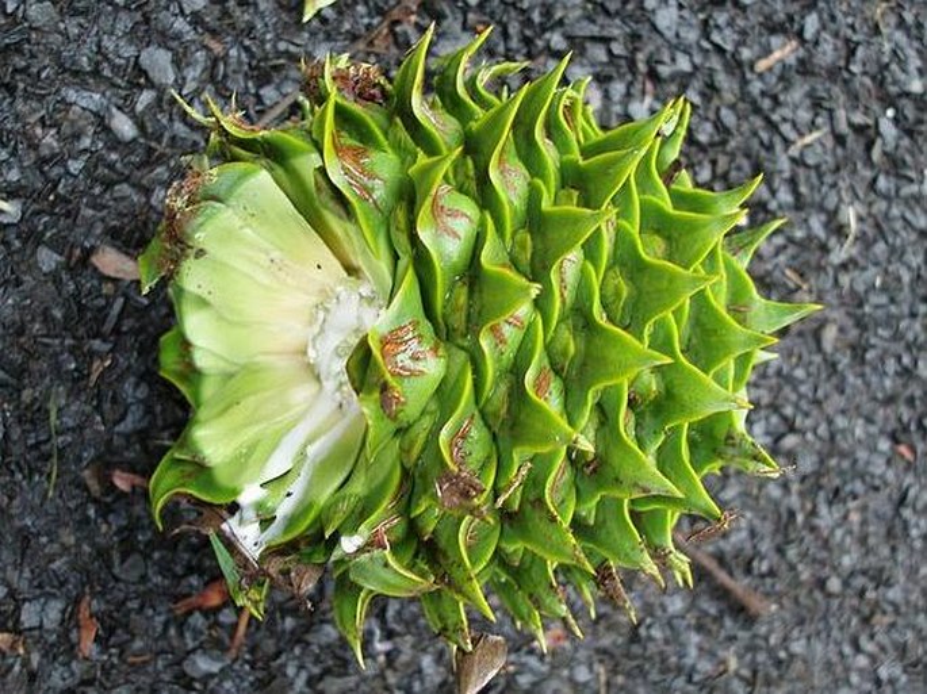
I'd like to know the width of the green pine cone. Report lengths in cm. Round it. Answer in a sentence.
The physical width of the green pine cone comes out to 19 cm.
Does the wood chip at (85, 628) fit in 2 cm of space side to side?
yes
Depth of the green pine cone from the viewer in cm? Round it. Answer in a sentence.
The estimated depth of the green pine cone from the camera is 59 cm.
Range to the wood chip at (85, 628) in cm? Round it. Answer in a sentence.
In camera coordinates, the wood chip at (85, 628) has a depth of 77 cm.
How long is the wood chip at (85, 628) at its longest point in cm? Round it. Answer in a sentence.
At its longest, the wood chip at (85, 628) measures roughly 3 cm.
The twig at (53, 440) is how far from the camera in cm? Round it. Answer in a sentence.
From the look of it, the twig at (53, 440) is 75 cm from the camera.
In the real world, how long is the twig at (53, 440) in cm? Round it. Tell me briefly.
Lengthwise, the twig at (53, 440) comes in at around 4 cm.
